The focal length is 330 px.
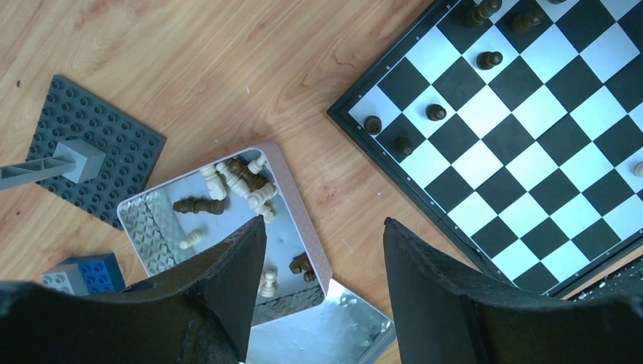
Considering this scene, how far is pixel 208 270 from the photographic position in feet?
0.279

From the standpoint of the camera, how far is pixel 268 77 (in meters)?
0.331

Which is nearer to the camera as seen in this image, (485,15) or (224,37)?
(485,15)

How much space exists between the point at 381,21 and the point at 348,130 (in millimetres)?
107

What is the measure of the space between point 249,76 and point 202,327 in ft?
0.985

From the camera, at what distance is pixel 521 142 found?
0.308 m

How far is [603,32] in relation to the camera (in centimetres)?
27.8

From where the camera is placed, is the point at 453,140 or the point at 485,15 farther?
the point at 453,140

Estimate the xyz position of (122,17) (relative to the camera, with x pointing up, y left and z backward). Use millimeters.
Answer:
(168, 205, -325)

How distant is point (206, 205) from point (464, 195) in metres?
0.268

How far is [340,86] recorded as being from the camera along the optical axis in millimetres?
328

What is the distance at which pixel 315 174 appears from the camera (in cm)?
35.4

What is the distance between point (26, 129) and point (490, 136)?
0.495 metres

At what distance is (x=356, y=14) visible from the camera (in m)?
0.309

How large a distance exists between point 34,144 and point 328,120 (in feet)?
1.068

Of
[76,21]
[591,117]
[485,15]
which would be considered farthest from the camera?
[76,21]

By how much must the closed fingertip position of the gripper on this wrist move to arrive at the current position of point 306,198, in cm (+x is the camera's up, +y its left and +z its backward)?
(0.3, 2.1, -21.3)

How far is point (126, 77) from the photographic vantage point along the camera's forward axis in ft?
1.119

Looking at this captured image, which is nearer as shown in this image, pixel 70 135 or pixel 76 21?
pixel 76 21

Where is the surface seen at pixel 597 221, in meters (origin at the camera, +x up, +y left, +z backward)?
(-0.037, -0.270, -0.323)

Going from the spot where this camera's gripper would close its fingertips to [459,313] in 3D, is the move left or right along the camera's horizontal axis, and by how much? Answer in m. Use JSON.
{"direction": "right", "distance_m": 0.028}

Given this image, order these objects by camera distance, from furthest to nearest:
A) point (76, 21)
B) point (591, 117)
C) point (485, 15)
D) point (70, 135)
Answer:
point (70, 135), point (76, 21), point (591, 117), point (485, 15)

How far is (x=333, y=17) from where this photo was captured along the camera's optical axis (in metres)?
0.311

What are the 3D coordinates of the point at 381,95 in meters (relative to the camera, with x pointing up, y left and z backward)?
(0.084, -0.050, -0.307)

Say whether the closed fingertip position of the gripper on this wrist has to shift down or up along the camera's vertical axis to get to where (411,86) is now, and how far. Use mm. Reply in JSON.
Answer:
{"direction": "up", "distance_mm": 108}

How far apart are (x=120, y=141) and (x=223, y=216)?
0.442 feet

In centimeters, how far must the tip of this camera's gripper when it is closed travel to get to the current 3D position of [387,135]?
18.9
